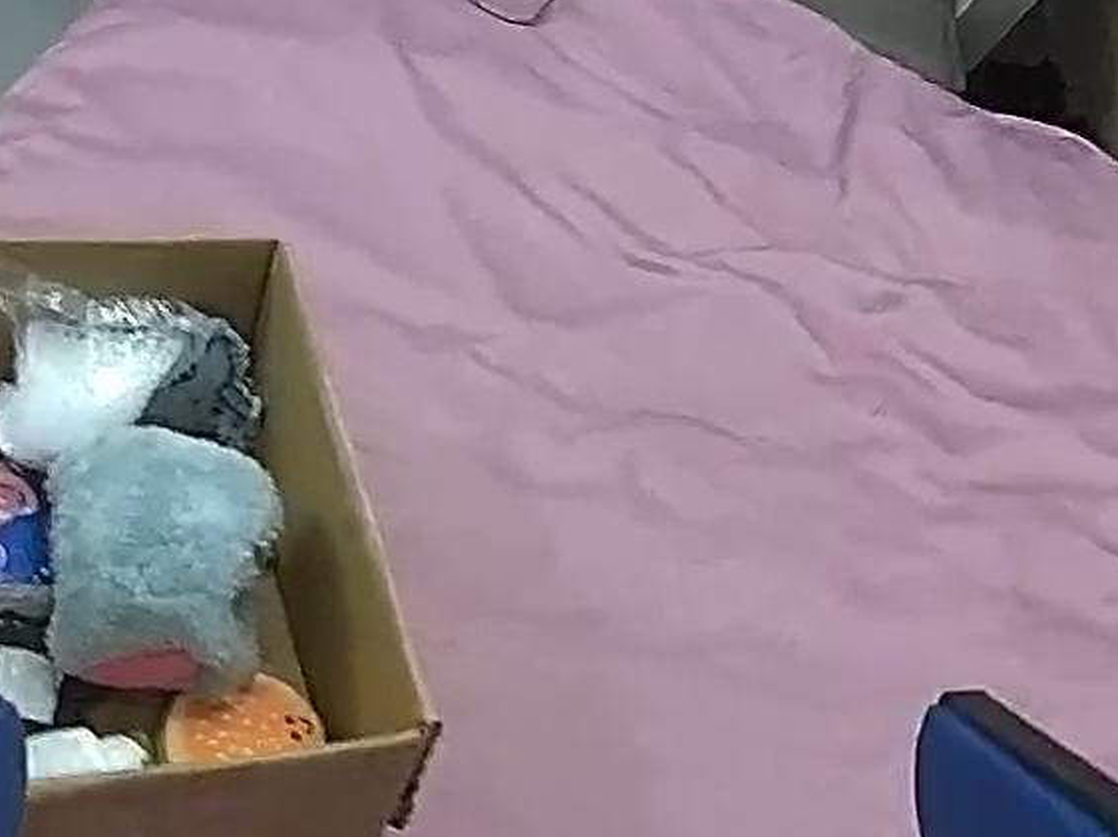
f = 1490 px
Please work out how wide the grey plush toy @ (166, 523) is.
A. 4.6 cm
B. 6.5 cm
B
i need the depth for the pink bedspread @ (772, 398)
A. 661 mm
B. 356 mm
A
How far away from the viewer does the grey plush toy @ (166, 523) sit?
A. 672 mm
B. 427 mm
B
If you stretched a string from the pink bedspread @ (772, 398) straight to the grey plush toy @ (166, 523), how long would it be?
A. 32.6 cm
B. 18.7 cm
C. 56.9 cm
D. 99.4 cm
A
